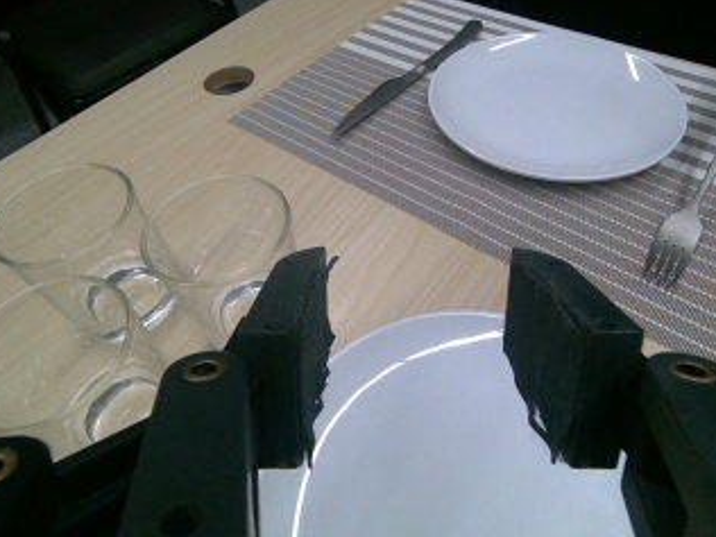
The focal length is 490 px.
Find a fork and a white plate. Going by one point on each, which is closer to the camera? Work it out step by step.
Fork: at (676, 236), depth ≈ 32.6 cm
White plate: at (549, 100), depth ≈ 41.7 cm
Comparison: 32.6 < 41.7
Closer: fork
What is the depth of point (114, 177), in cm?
27.1
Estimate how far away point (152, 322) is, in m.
0.307
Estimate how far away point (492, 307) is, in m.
0.302
